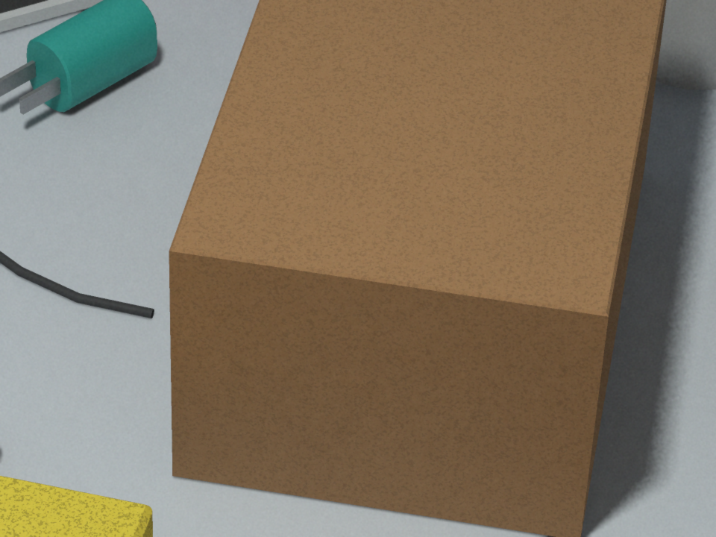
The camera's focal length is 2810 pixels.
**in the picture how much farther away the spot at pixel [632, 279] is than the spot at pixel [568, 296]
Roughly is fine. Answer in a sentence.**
I'd say 6 inches.

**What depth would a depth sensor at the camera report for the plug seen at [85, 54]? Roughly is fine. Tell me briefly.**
Roughly 37 inches from the viewpoint.

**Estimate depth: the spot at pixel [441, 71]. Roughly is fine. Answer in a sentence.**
That's 33 inches.

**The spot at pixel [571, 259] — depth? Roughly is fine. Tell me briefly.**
31 inches.

